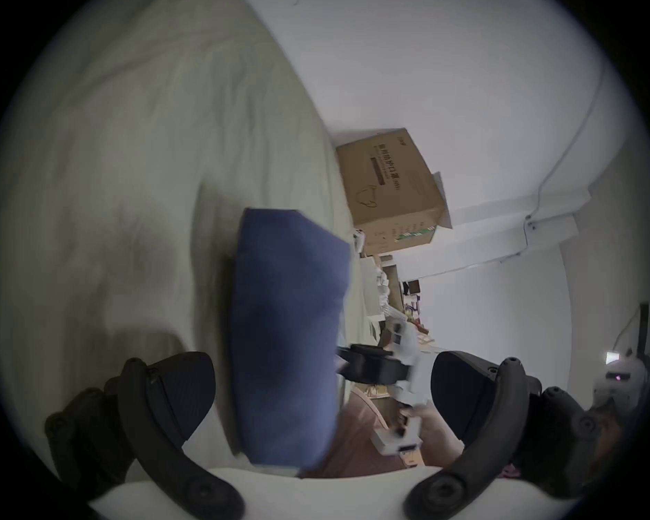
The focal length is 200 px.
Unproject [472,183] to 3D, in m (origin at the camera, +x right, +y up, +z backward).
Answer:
(1.485, 0.777, -1.522)

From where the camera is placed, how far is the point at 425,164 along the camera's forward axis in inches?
36.67

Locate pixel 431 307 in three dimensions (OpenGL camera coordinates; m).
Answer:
(1.759, -0.772, -2.880)

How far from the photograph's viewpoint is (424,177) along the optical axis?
35.90 inches

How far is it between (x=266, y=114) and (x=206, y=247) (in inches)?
7.85

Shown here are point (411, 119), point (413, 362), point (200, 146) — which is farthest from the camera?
point (411, 119)

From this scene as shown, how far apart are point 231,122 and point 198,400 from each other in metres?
0.193

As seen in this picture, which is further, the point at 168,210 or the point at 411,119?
the point at 411,119

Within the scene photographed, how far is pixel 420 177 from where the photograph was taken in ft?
3.012

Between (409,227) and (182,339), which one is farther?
(409,227)

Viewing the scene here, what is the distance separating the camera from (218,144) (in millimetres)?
113

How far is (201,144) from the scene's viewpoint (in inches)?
3.81

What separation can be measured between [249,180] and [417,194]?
3.147ft

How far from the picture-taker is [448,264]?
2.804 meters

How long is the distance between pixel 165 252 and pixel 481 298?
3832mm

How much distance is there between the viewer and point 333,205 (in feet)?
1.919

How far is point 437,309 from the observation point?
9.322ft

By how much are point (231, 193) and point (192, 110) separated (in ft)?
0.224

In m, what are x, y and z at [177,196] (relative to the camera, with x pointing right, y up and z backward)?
(-0.077, 0.034, -0.081)

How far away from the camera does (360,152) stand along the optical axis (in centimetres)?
105.5

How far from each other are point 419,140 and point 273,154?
134.9 centimetres

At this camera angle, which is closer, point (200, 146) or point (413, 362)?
point (200, 146)

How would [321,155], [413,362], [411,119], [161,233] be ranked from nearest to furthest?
1. [161,233]
2. [413,362]
3. [321,155]
4. [411,119]
